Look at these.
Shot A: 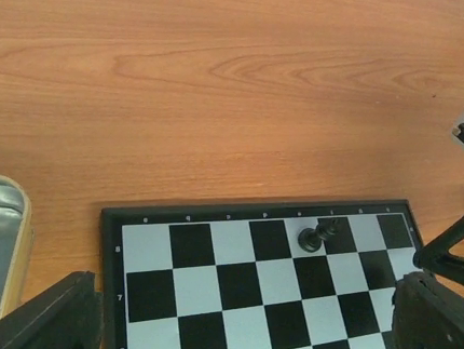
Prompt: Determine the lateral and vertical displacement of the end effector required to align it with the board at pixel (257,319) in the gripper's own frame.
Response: 0.3in right and 6.4in down, roughly.

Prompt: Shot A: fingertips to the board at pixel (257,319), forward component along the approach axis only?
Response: 5.7in forward.

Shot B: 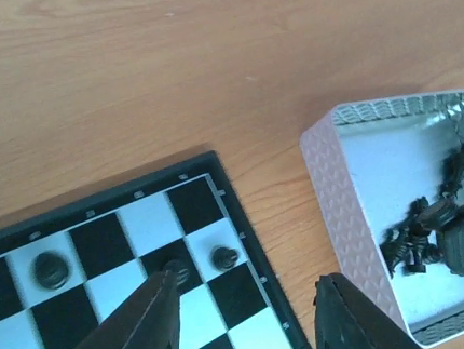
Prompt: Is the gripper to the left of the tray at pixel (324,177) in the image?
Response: yes

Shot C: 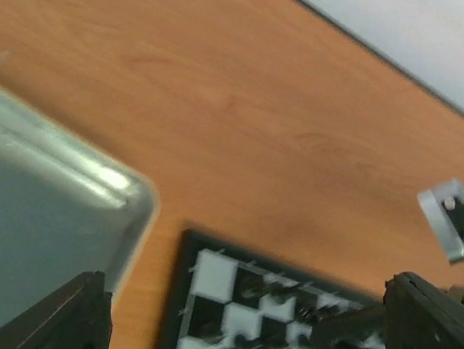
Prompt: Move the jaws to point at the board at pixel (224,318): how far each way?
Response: 0.7in left and 7.2in down to line up with the board at pixel (224,318).

